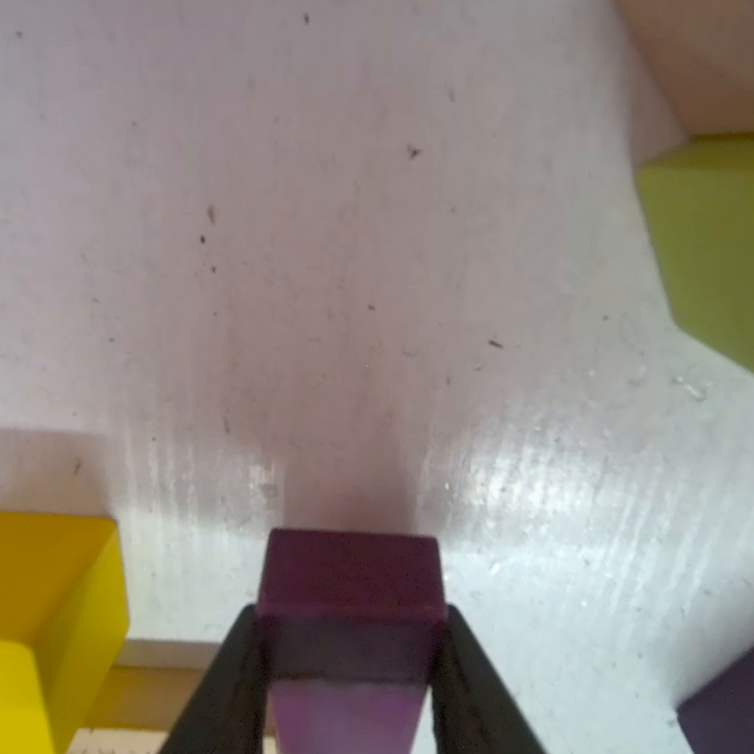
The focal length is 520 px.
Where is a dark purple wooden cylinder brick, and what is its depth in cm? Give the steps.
Position in the image: (352, 600)
Opposite edges: (257, 602), (445, 610)
Size in pixels = √((445 − 257)² + (610 − 602)²) = 188 px
Real size ≈ 3.0 cm
Distance from the camera = focal length × real size / size in pixels = 520 × 3.0 / 188 = 8.3 cm
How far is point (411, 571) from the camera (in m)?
0.09
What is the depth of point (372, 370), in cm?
9.7
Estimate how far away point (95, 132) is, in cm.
8.6
